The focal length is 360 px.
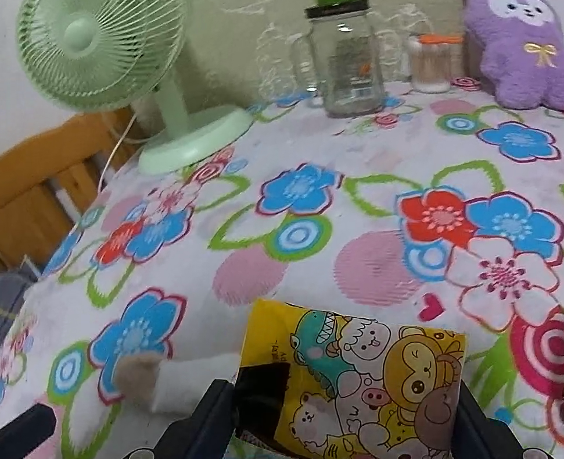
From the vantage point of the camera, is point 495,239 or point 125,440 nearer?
point 125,440

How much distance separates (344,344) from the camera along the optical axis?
100 mm

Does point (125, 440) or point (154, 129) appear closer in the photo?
point (125, 440)

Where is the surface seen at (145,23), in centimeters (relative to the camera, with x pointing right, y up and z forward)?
(-14.3, 21.2, 30.1)

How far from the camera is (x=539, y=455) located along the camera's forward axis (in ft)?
0.175

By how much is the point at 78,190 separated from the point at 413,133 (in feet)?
2.157

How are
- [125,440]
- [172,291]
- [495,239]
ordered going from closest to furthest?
[125,440] → [495,239] → [172,291]

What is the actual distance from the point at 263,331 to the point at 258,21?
50.9cm

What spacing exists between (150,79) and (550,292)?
0.413 metres

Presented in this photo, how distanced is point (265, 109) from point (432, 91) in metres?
0.241

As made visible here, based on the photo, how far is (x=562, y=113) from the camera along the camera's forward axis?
32.3 cm

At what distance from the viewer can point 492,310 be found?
0.532 feet

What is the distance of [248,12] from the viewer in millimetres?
472

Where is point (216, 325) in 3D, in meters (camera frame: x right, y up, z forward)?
(-0.042, -0.058, 0.214)

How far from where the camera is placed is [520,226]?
202 mm

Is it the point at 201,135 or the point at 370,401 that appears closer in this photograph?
the point at 370,401

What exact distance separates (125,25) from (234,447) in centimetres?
37.0

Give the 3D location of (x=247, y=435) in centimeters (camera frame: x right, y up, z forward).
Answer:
(-1.3, -6.6, 10.3)

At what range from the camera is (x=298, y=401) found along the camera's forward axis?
9.9cm

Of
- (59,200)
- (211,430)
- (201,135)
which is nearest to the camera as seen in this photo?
(211,430)

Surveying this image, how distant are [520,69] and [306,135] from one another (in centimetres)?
26.7

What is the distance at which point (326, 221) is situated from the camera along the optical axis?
0.262 m

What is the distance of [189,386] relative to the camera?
168 millimetres
